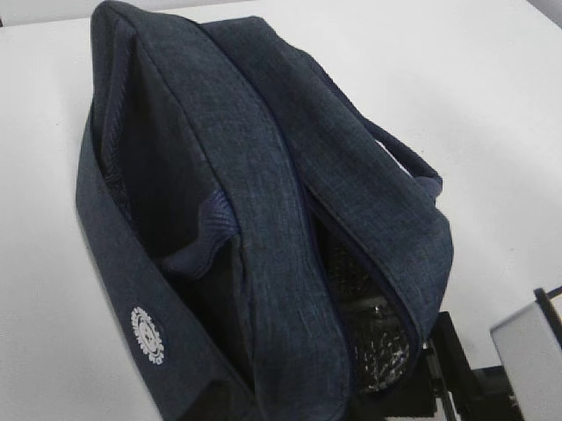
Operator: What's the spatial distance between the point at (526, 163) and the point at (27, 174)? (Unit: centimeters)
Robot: roughly 47.3 centimeters
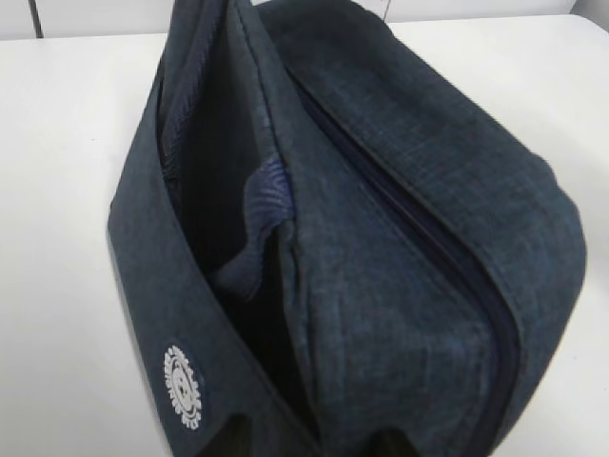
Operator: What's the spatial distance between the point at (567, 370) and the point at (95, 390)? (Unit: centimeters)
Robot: roughly 25.8 centimeters
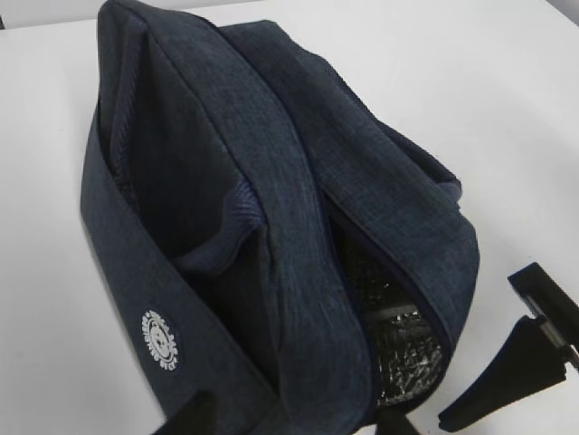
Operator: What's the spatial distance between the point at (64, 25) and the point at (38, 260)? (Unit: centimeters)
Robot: roughly 28.4 centimeters
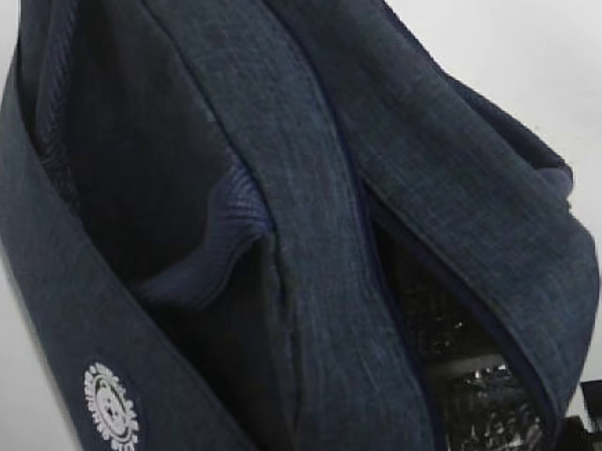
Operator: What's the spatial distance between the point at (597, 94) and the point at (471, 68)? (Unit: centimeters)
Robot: roughly 9.0 centimeters
